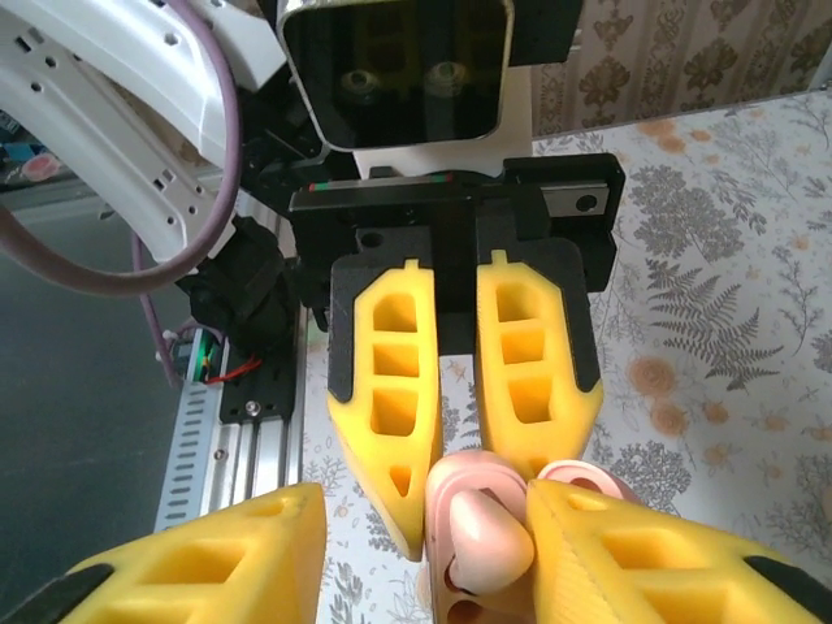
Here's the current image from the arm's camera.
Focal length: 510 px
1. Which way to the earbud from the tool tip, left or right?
Right.
